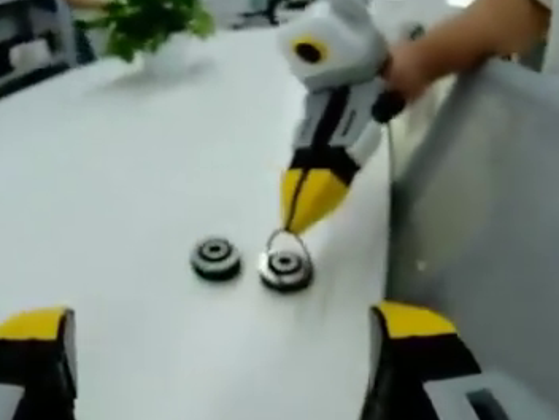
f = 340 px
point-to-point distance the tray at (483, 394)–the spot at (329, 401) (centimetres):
Not visible
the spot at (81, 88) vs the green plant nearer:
green plant
